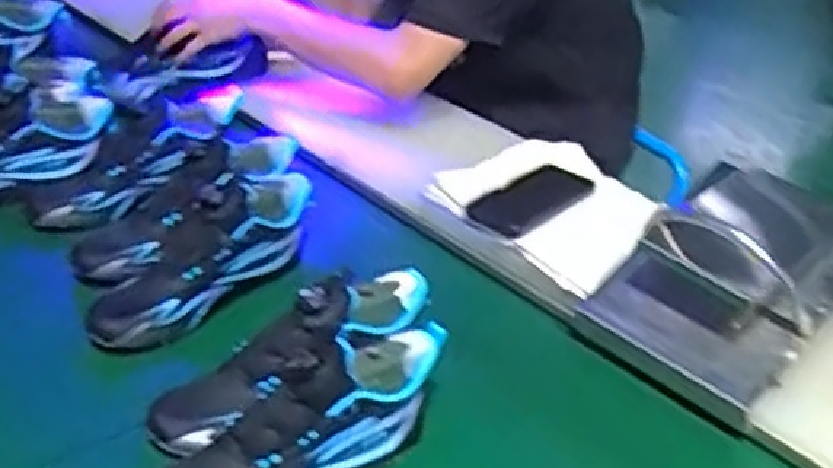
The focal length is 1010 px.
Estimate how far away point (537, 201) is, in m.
1.186
